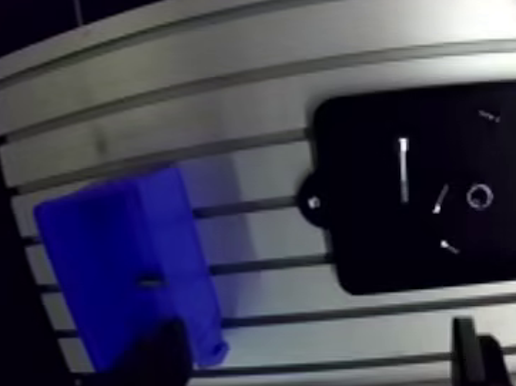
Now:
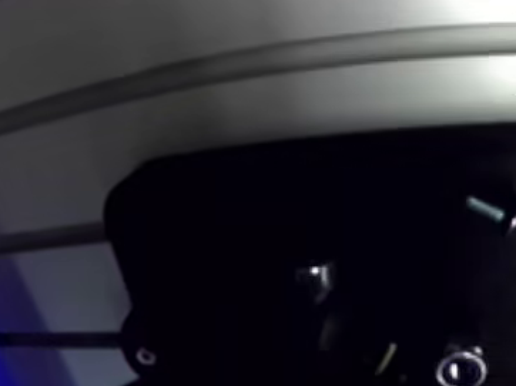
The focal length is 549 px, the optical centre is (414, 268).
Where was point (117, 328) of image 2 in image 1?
[294, 192]
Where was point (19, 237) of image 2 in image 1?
[236, 143]
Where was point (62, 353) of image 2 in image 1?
[247, 217]
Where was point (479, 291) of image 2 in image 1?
[484, 159]
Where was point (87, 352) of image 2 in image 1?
[266, 213]
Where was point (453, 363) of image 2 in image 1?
[475, 191]
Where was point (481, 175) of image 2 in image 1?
[482, 103]
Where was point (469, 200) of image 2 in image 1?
[478, 112]
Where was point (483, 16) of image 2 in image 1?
[480, 37]
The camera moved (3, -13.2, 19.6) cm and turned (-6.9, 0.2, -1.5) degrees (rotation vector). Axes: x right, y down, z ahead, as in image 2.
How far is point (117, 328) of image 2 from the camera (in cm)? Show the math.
Same point in image 1: (294, 192)
Lens distortion: too large to triangulate
Depth by eye ≈ 20.2 cm
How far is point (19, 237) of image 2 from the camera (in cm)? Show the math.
Same point in image 1: (236, 143)
Lens distortion: too large to triangulate
Depth by eye ≈ 18.4 cm
